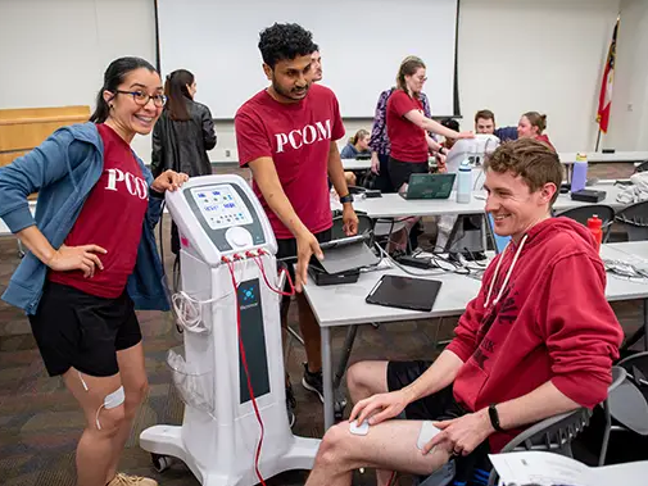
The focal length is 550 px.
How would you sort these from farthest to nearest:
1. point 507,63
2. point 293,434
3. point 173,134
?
point 507,63 → point 173,134 → point 293,434

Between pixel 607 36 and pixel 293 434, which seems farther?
pixel 607 36

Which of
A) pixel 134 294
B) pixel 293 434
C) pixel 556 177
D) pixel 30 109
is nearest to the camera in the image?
pixel 556 177

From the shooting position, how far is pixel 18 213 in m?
1.35

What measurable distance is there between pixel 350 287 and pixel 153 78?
1.00m

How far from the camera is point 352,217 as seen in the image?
2.47m

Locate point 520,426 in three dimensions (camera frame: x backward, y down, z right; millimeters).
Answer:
(-1289, 430, 460)

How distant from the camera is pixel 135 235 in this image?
1594 millimetres

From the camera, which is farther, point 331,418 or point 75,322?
point 331,418

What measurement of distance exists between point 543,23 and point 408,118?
547 cm

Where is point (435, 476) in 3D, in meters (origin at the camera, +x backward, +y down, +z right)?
(-1.32, 0.56, 0.27)

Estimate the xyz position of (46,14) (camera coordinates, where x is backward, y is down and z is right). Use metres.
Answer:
(-6.68, -2.81, -3.41)

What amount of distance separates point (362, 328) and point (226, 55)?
493cm

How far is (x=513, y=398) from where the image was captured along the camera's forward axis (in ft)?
4.48

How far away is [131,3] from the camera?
6.74 metres

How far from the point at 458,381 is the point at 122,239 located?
1029 millimetres

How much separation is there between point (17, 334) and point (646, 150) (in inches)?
330

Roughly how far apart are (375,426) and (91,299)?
86 cm

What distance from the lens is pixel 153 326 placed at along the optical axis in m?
3.42

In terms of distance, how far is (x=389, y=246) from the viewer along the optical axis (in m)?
3.86

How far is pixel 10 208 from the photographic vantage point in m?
1.33

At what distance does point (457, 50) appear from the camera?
7.74 m

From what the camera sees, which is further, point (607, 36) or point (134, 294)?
point (607, 36)
